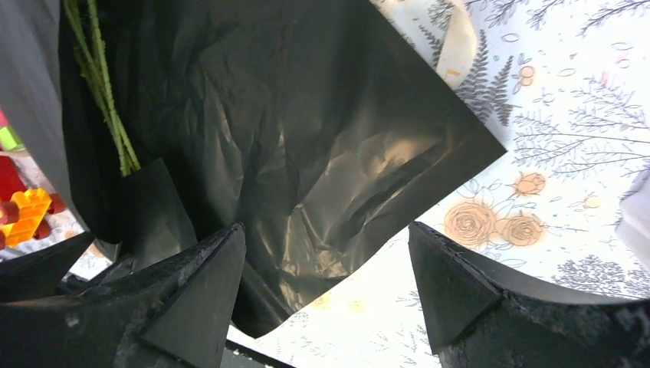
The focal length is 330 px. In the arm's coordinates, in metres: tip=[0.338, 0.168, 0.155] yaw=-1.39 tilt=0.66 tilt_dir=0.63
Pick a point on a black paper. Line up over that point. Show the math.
Black paper: at (314, 137)
Where the gripper would land: (383, 161)
Offset right in the image ~ -0.063 m
Offset up in the image ~ 0.018 m
Image right, in the arm's axes = (cos(yaw), sin(yaw)) = (cos(-1.39), sin(-1.39)) = (0.180, -0.984)
Image up, in the arm's axes = (-sin(yaw), cos(yaw)) = (0.984, 0.180)
Move = offset right * image right + offset up * image up = -0.063 * (0.180, -0.984) + 0.018 * (0.984, 0.180) = (0.006, 0.065) m
Goal = tip + move = (0.338, 0.168) + (0.006, 0.065) = (0.344, 0.233) m
Length of the move = sqrt(0.006**2 + 0.065**2) = 0.065 m
Already lined up (within 0.02 m)? 0.065 >= 0.02, so no
